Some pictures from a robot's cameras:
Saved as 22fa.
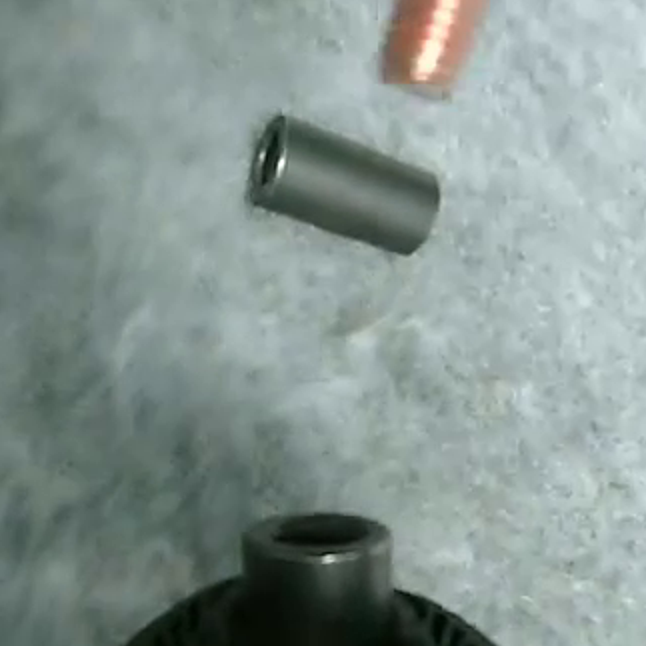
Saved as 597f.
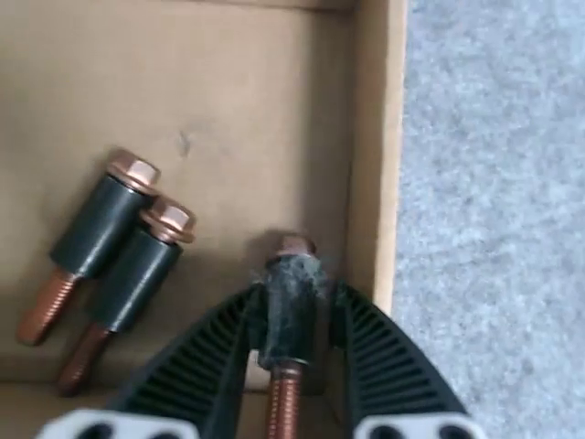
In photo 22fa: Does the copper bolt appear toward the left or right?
right
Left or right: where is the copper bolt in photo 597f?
left
